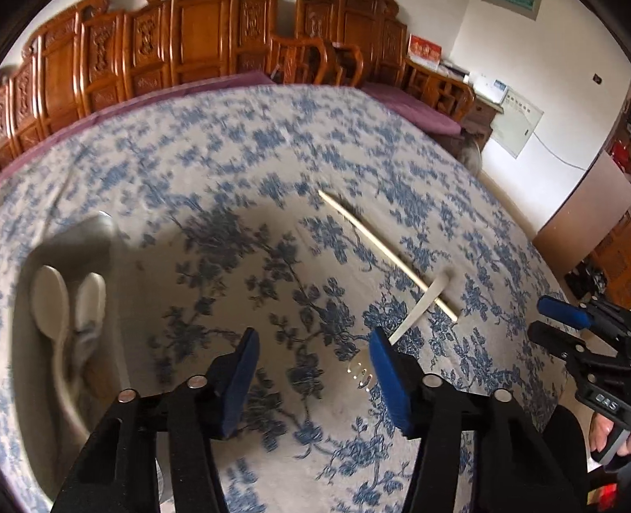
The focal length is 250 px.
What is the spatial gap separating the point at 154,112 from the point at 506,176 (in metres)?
1.922

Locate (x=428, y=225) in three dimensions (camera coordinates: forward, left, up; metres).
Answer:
(0.282, -0.136, 0.038)

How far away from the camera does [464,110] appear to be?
0.950m

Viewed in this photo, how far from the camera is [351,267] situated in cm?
22.3

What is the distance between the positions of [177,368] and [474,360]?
248mm

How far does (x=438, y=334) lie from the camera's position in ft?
0.645

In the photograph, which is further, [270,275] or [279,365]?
[270,275]

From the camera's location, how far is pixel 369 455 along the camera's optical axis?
0.130 meters

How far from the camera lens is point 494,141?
1295mm

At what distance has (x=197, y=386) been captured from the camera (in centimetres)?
6.7

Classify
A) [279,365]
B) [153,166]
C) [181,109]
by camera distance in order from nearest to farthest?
[279,365]
[153,166]
[181,109]

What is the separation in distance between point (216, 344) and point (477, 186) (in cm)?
47.9

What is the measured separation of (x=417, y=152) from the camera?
1.329 ft

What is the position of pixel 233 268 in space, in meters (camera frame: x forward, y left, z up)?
(0.203, 0.069, -0.010)

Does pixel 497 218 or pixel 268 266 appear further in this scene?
pixel 497 218

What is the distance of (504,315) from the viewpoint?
222 mm

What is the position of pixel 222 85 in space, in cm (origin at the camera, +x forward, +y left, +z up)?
(79.0, 36.6, 68.7)

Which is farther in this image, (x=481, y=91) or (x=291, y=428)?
(x=481, y=91)

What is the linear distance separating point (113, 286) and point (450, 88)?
149.1 centimetres

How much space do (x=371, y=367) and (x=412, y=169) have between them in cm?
31.0

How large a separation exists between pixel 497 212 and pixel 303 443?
43.7cm

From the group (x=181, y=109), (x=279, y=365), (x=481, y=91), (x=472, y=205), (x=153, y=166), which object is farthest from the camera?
(x=481, y=91)

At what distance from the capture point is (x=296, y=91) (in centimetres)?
50.9
